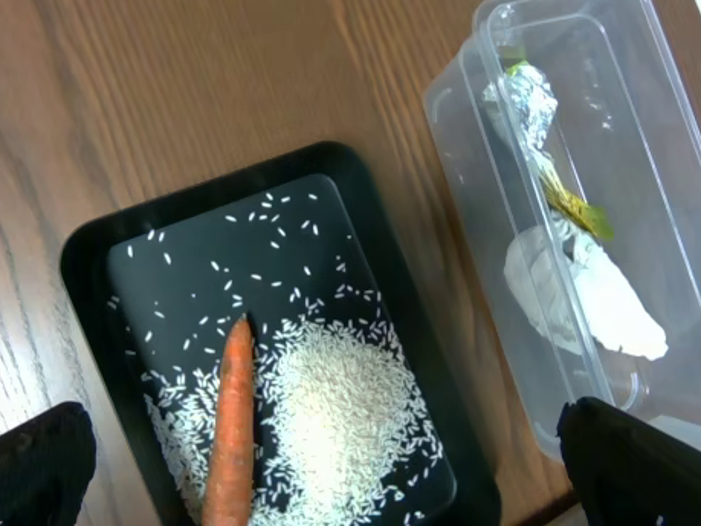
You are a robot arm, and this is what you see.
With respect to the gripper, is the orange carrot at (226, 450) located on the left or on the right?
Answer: Left
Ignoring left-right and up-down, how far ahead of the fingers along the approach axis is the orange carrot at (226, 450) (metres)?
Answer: 0.141m
